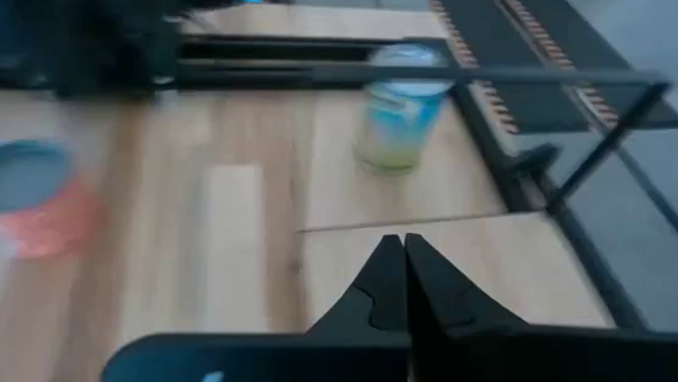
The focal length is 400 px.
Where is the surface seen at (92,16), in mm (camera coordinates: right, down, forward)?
(-197, -140, 324)

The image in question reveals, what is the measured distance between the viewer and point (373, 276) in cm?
7.8

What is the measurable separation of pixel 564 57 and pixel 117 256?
2554 millimetres

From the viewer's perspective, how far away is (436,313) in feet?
0.221

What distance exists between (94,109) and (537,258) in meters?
0.415

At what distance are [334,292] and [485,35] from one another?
2.423 meters

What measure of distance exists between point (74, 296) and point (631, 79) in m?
0.376

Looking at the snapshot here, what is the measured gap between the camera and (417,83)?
314mm

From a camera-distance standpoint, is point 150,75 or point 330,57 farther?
point 330,57

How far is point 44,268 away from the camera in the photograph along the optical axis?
0.957 feet

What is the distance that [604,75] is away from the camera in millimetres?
206

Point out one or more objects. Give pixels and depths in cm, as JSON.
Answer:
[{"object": "green-labelled can", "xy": [398, 110], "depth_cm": 32.6}, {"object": "orange-labelled can", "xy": [23, 196], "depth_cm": 26.2}]

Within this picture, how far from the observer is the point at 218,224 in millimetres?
330

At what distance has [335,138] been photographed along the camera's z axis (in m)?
0.405

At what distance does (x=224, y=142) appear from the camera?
0.384 metres

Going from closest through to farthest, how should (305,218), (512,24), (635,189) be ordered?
(305,218) < (635,189) < (512,24)

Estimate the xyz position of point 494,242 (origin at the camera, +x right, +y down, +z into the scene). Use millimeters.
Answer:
(118, 39, 297)

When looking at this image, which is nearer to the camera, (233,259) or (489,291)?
(489,291)
